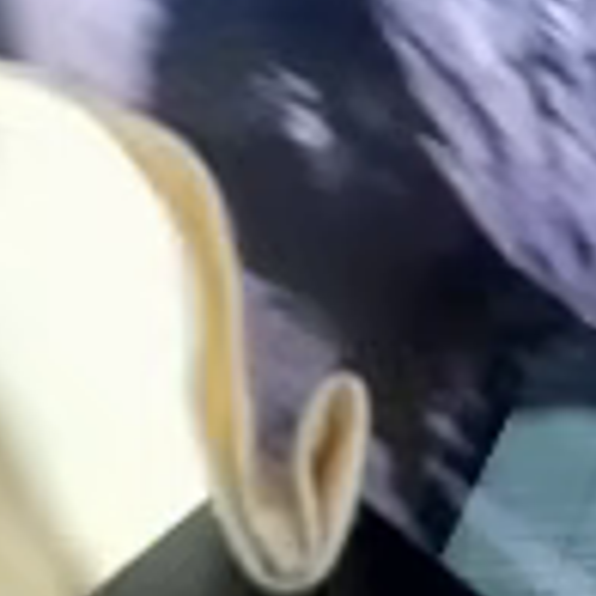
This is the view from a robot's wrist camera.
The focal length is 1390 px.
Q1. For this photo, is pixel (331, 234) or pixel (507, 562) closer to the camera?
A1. pixel (331, 234)

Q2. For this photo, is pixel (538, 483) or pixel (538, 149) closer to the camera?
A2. pixel (538, 149)

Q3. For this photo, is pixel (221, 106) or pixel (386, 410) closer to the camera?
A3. pixel (221, 106)

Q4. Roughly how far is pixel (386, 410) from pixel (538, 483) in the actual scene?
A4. 2.3 centimetres

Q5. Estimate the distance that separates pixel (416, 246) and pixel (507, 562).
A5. 6.1 centimetres

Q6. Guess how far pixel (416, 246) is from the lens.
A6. 17.5 centimetres

